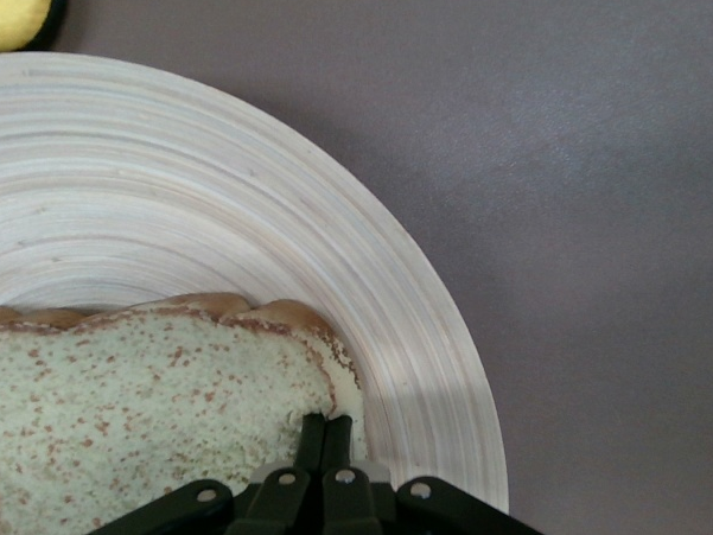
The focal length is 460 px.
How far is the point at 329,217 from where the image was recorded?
14.6 cm

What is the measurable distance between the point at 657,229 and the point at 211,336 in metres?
0.17

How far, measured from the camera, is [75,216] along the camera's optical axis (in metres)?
0.16

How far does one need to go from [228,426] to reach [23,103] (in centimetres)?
12.4

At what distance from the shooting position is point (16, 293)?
0.563ft

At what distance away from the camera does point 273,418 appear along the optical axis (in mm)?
150

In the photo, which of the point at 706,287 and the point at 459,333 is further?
the point at 706,287

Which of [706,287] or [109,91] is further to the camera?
[706,287]

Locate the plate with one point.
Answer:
(214, 201)

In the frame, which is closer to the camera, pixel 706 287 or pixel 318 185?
pixel 318 185

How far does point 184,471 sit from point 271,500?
63 mm

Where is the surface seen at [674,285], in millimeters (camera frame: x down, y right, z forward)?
(7, 128, 183)

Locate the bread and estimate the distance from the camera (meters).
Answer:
(131, 415), 0.153 meters

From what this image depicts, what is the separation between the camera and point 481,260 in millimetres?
184

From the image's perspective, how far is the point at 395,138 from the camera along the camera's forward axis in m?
0.18

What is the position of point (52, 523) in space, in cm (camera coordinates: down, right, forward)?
(9.1, -10.7, 16.0)

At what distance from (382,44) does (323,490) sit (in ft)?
0.52

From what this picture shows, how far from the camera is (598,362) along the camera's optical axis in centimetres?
18.6

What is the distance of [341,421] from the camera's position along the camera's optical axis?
0.495 feet
